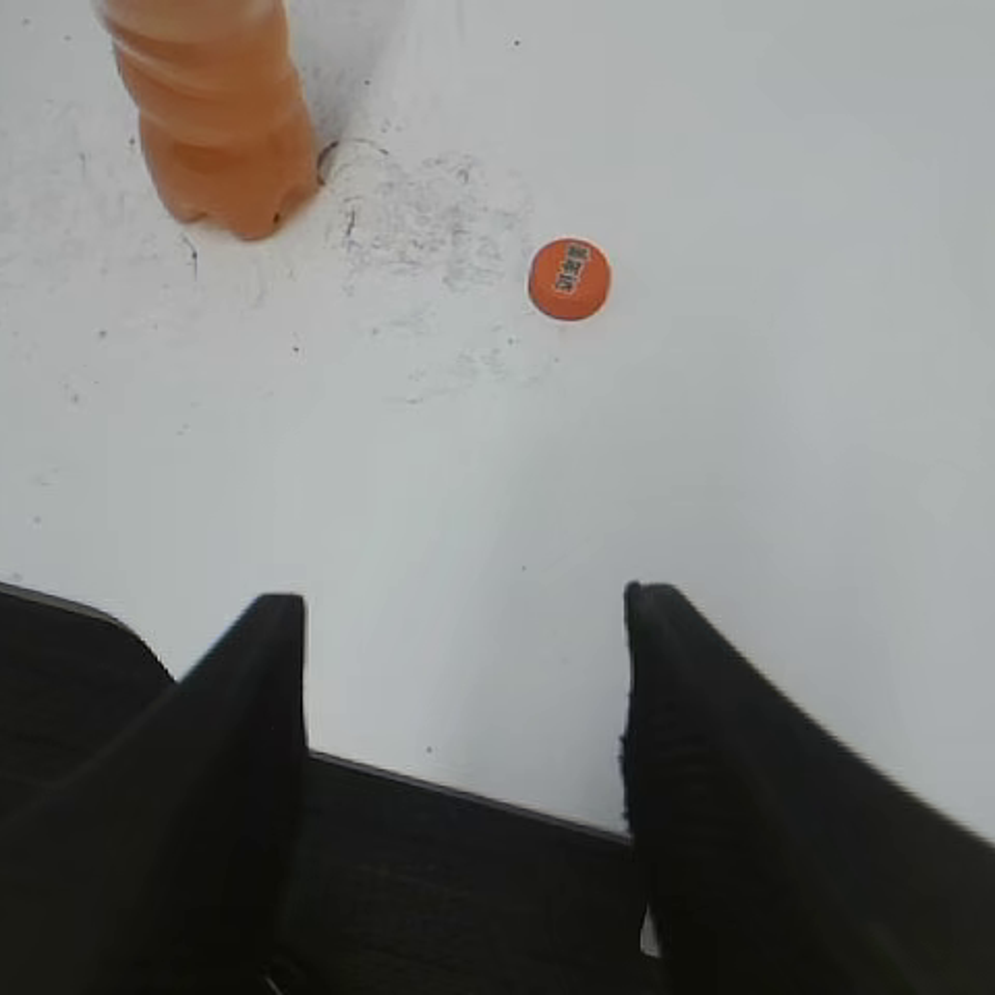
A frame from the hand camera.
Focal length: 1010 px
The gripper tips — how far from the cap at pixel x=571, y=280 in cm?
25.4 centimeters

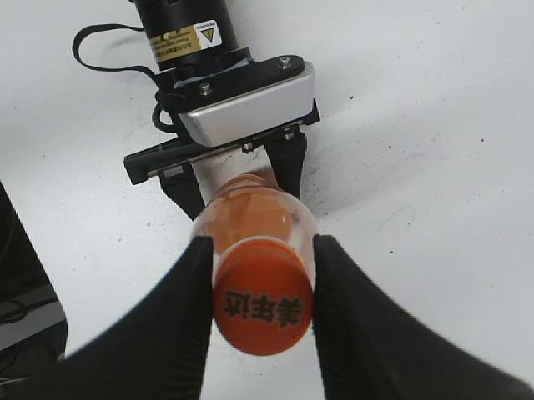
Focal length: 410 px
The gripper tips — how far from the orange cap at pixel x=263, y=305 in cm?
1.7 centimeters

